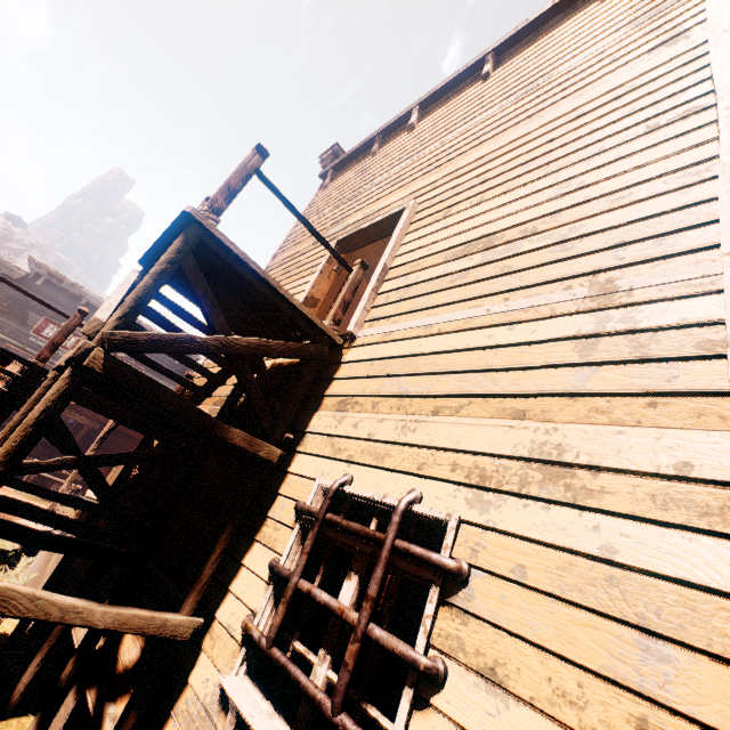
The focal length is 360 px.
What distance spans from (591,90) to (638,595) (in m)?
4.78

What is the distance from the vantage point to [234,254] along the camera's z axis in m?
3.33

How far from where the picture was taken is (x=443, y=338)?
10.6 ft

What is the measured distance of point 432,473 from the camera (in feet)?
8.13

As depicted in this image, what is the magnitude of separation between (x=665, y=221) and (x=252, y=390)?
11.2ft

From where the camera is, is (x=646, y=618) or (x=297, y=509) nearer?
(x=646, y=618)

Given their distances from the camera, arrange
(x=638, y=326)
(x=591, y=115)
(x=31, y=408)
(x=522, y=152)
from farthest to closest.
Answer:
(x=522, y=152) > (x=591, y=115) > (x=31, y=408) > (x=638, y=326)

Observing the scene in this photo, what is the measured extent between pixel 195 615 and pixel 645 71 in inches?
251

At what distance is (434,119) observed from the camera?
696 centimetres

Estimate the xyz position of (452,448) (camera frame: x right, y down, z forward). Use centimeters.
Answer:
(60, 57, 249)

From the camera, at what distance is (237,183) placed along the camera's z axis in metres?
3.46

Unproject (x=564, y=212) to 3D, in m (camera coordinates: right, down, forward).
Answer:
(1.71, -1.31, 3.14)

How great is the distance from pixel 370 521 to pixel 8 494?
14846 mm

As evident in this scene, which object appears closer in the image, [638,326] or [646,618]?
[646,618]

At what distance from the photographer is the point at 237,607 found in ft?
9.75

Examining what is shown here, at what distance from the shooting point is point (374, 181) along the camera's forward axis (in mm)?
7113

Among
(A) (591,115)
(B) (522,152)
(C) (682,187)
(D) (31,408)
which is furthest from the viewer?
(B) (522,152)

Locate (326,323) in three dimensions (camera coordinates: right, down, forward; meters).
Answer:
(-0.43, -0.46, 4.07)

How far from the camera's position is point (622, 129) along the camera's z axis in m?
3.24

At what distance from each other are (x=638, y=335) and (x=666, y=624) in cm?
144

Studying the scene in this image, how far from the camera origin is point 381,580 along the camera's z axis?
7.04 feet

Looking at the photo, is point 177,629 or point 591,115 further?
point 591,115

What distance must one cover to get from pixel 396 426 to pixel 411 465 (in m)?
0.40
